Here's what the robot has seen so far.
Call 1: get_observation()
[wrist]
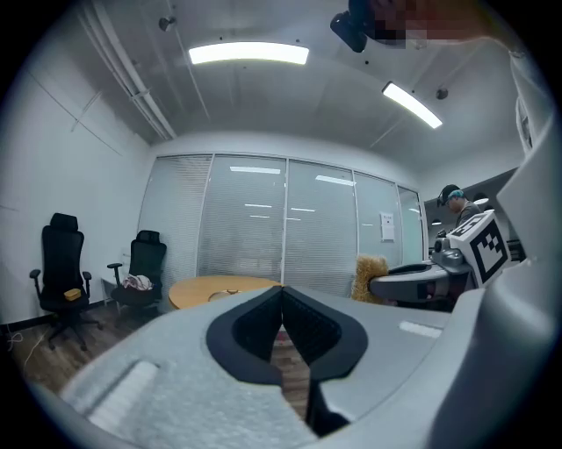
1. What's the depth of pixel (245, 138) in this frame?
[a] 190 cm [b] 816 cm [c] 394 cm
a
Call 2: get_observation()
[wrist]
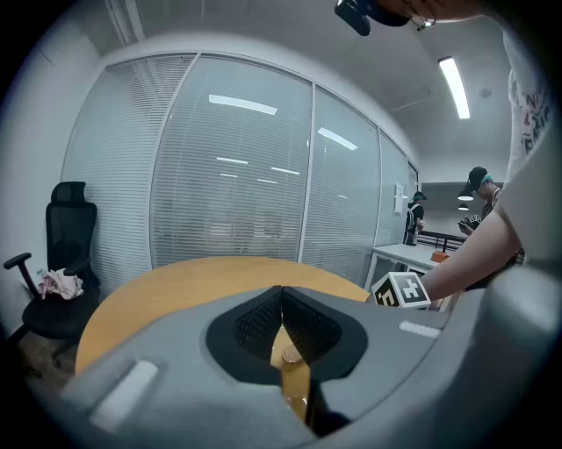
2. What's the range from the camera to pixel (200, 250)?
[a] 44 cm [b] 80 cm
b
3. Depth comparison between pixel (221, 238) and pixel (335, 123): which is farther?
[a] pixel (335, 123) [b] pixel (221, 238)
a
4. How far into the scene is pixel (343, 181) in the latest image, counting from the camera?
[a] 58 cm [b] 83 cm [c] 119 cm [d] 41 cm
c
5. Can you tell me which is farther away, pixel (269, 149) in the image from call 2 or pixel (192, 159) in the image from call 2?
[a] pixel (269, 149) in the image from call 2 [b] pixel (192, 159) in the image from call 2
a
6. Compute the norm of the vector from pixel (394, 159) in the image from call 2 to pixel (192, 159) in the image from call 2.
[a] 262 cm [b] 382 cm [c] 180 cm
a
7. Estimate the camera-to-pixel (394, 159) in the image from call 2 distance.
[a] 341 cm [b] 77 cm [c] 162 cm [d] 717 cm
c
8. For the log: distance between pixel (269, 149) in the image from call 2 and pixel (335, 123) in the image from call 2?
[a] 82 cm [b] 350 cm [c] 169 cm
a
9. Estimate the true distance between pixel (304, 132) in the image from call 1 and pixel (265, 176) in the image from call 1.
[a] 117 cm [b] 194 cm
a
